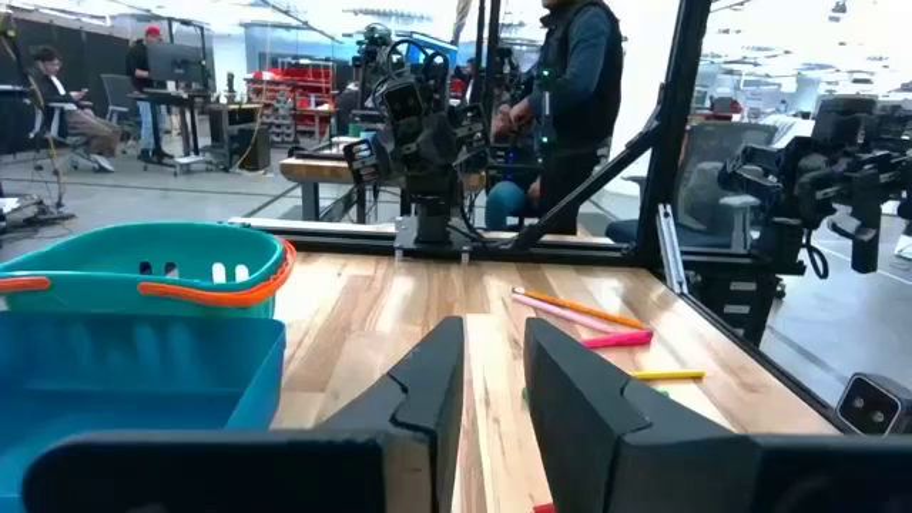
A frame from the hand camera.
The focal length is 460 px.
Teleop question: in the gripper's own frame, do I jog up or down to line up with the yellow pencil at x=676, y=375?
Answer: Down.
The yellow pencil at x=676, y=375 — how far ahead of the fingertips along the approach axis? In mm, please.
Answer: Approximately 305 mm.
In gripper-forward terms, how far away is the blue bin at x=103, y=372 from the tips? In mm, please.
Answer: Approximately 229 mm.
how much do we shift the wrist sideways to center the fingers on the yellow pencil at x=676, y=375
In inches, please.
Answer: 8.3 in right.
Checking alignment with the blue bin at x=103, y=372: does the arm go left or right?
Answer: Left.
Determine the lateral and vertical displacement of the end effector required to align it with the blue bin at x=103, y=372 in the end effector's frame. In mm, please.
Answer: 308 mm left, then 163 mm down.
